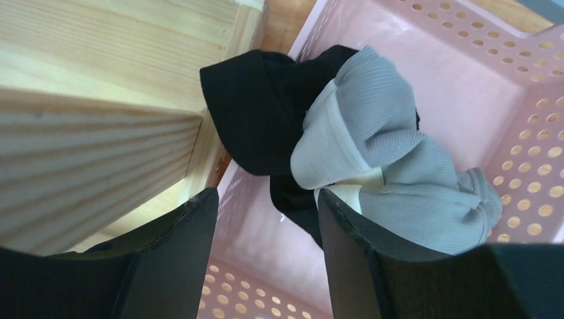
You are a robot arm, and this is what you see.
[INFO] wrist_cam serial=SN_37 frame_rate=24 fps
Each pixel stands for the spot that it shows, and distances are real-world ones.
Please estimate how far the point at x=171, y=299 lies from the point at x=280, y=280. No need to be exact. About 0.19 metres apart.
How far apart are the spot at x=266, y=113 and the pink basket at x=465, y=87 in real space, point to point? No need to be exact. The distance is about 0.21 metres.
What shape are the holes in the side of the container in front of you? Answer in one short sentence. The holes are rounded ovals.
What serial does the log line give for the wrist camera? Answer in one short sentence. The wrist camera's serial is SN_37.
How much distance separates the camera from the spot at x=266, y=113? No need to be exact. Close to 0.16 metres.
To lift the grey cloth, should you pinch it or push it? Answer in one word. Pinch
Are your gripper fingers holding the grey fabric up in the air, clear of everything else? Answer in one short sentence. No, the grey fabric is still resting below with the black fabric.
